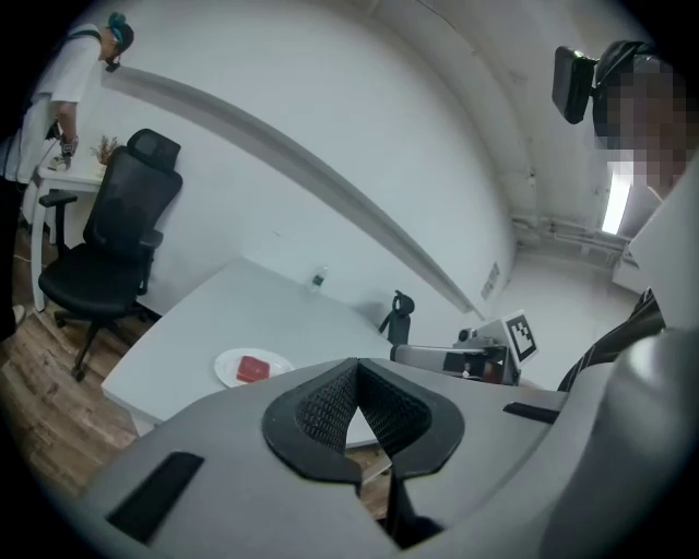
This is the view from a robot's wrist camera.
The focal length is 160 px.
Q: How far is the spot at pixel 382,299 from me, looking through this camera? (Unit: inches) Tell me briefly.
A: The depth of the spot at pixel 382,299 is 56.3 in.
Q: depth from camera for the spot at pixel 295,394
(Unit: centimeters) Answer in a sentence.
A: The camera is separated from the spot at pixel 295,394 by 6.3 cm.
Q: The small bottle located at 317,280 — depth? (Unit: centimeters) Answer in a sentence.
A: The camera sees the small bottle located at 317,280 at a depth of 110.1 cm.
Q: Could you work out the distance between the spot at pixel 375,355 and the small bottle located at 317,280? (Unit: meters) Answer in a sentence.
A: The estimated distance from the small bottle located at 317,280 to the spot at pixel 375,355 is 0.627 m.
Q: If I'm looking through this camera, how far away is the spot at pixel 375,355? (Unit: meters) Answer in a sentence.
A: The distance between the lens and the spot at pixel 375,355 is 0.692 m.
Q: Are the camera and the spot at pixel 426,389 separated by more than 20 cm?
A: No
